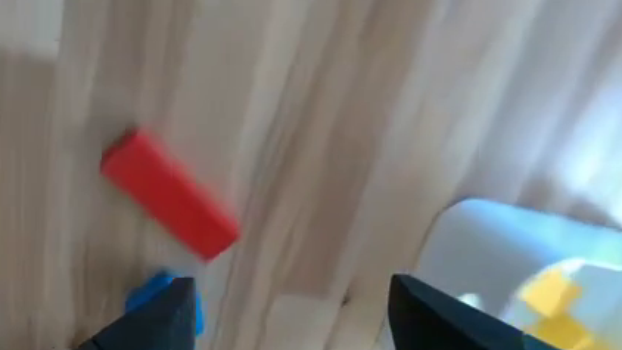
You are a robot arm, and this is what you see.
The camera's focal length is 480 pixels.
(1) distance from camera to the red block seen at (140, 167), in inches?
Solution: Approx. 8.9 inches.
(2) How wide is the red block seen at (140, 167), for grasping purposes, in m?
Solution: Approx. 0.026 metres.
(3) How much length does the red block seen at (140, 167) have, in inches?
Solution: Approx. 3.1 inches.
